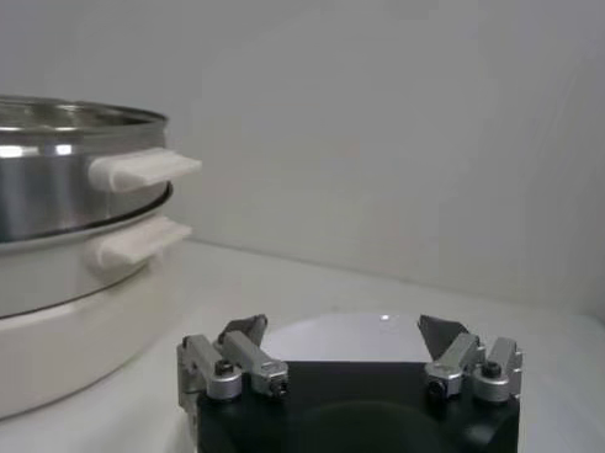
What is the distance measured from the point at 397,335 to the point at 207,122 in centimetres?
41.7

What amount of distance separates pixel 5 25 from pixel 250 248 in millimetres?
528

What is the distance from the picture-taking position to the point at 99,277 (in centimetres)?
33.0

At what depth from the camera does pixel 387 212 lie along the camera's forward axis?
57.7 cm

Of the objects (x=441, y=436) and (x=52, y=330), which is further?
(x=52, y=330)

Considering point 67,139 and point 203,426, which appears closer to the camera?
point 203,426

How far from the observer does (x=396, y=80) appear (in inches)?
20.72

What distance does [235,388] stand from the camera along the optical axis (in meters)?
0.145

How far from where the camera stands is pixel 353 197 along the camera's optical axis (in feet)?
1.925

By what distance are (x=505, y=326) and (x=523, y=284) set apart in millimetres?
88

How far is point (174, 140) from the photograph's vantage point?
0.649m

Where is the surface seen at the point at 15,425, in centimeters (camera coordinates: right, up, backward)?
(-21.7, -15.1, -31.6)

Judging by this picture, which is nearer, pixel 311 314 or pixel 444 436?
pixel 444 436

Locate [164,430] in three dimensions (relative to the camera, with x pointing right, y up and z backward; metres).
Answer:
(-0.107, -0.159, -0.319)

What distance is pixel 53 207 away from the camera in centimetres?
28.5

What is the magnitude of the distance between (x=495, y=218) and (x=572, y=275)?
130 mm

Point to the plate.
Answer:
(345,330)

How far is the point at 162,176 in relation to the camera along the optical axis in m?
0.306

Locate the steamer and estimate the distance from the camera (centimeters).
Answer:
(38, 160), 27.1 centimeters
